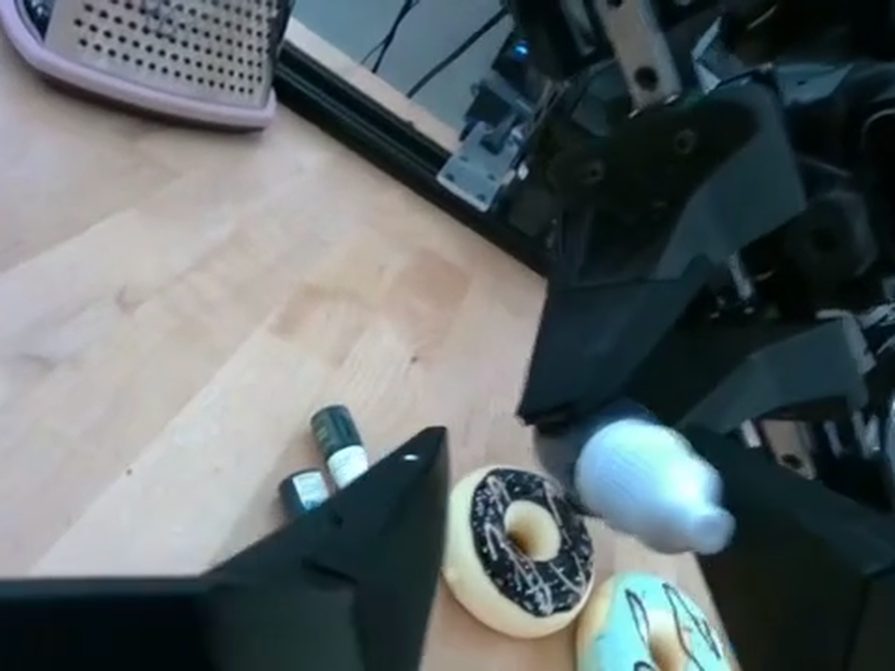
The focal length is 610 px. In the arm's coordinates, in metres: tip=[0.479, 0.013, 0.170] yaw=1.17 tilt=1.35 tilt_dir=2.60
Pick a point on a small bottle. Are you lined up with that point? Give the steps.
Small bottle: at (302, 487)
Where the gripper would land if it went straight down: (560, 447)
Offset right in the picture ≈ -0.019 m
Offset up in the picture ≈ 0.093 m (measured in the arm's xy plane; from this camera angle, the point appears below the landing spot)
Picture right, in the arm's axes = (cos(yaw), sin(yaw)) = (cos(1.17), sin(1.17)) = (0.390, 0.921)
Picture up, in the arm's axes = (-sin(yaw), cos(yaw)) = (-0.921, 0.390)
Move = offset right × picture right + offset up × picture up = -0.019 × (0.390, 0.921) + 0.093 × (-0.921, 0.390) = (-0.093, 0.019) m
Goal = tip + move = (0.479, 0.013) + (-0.093, 0.019) = (0.386, 0.032) m
Distance to move = √((-0.093)² + 0.019²) = 0.095 m
Lined up (within 0.02 m)? 0.095 ≥ 0.02, so no
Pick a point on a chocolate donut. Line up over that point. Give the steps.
Chocolate donut: at (519, 567)
Where the gripper would land if it went straight down: (560, 447)
Offset right in the picture ≈ 0.081 m (measured in the arm's xy plane; from this camera angle, the point appears left of the landing spot)
Offset up in the picture ≈ 0.084 m (measured in the arm's xy plane; from this camera angle, the point appears below the landing spot)
Picture right, in the arm's axes = (cos(yaw), sin(yaw)) = (cos(1.17), sin(1.17)) = (0.390, 0.921)
Picture up, in the arm's axes = (-sin(yaw), cos(yaw)) = (-0.921, 0.390)
Move = offset right × picture right + offset up × picture up = 0.081 × (0.390, 0.921) + 0.084 × (-0.921, 0.390) = (-0.046, 0.107) m
Goal = tip + move = (0.479, 0.013) + (-0.046, 0.107) = (0.433, 0.120) m
Distance to move = √((-0.046)² + 0.107²) = 0.116 m
Lined up already (within 0.02 m)? 0.116 ≥ 0.02, so no
